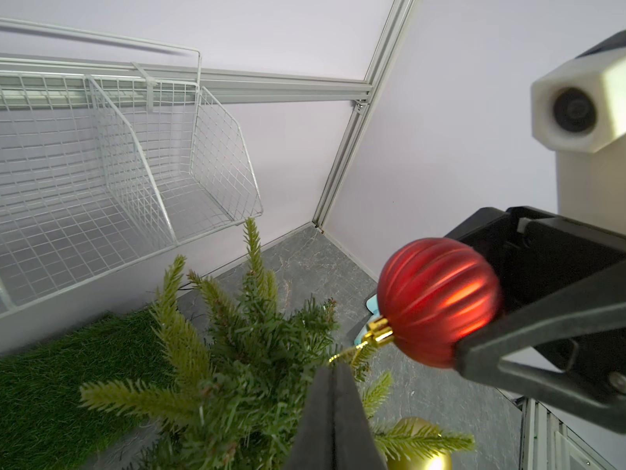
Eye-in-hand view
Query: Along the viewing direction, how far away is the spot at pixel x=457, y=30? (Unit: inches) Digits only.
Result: 19.7
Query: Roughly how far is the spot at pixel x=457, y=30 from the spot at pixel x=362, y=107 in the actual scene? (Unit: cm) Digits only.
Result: 23.3
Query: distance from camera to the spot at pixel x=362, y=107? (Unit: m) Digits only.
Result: 0.646
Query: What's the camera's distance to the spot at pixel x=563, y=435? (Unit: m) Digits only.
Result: 0.588
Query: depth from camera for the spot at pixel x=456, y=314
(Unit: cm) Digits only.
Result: 9.8
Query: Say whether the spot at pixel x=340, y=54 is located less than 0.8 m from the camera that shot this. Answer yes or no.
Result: yes
